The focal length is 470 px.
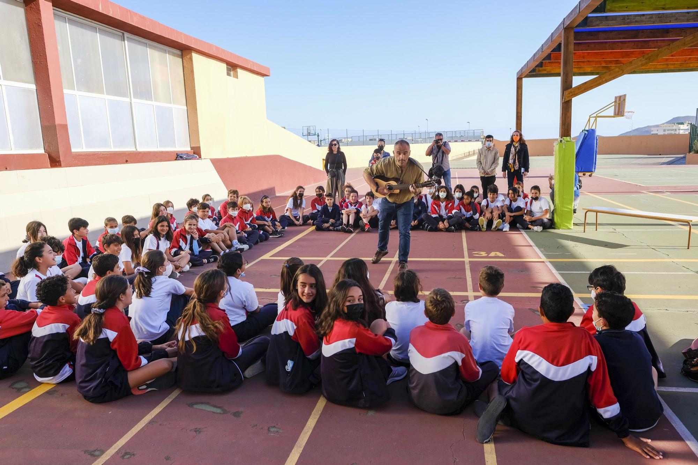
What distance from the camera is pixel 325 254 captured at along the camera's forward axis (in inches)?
343

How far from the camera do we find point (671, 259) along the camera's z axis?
7418 millimetres

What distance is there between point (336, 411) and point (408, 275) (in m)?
1.24

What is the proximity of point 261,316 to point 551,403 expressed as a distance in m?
2.97

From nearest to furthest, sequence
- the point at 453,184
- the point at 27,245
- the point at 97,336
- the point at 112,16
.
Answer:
the point at 97,336 < the point at 27,245 < the point at 112,16 < the point at 453,184

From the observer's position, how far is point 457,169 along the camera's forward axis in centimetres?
2938

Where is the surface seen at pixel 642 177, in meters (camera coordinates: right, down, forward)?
(13.40, -2.53, 21.52)

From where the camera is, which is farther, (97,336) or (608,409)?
(97,336)

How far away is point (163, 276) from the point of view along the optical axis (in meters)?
4.75

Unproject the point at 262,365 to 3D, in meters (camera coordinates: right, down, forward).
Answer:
(-0.79, 1.21, 4.27)

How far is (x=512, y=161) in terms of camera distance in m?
11.2

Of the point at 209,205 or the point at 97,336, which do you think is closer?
the point at 97,336

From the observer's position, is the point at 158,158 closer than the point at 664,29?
No

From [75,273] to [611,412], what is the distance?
6621 millimetres

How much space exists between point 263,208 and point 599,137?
4322 cm

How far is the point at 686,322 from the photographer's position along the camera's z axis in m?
4.92

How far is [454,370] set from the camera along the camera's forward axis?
338 centimetres

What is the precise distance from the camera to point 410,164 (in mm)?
6840

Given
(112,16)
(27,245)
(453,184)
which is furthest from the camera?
(453,184)

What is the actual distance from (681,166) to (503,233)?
23.4 metres

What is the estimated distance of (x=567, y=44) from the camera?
9805 mm

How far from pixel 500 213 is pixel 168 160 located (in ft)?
32.1

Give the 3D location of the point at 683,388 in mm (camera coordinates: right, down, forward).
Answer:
(2604, 1217, 3670)
